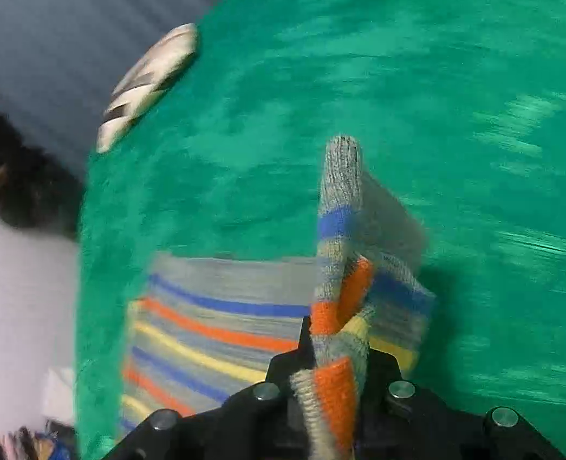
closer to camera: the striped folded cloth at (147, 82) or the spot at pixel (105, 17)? the striped folded cloth at (147, 82)
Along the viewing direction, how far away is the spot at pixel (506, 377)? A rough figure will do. about 124 millimeters
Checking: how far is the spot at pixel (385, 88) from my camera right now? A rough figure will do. about 272 millimeters
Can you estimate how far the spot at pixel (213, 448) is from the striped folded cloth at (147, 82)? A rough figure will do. about 892 millimeters
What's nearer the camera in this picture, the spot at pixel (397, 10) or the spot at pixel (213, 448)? the spot at pixel (213, 448)
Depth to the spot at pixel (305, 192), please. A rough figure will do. about 273 millimeters
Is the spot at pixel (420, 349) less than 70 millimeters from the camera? no
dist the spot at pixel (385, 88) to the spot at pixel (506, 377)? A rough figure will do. about 252 millimeters
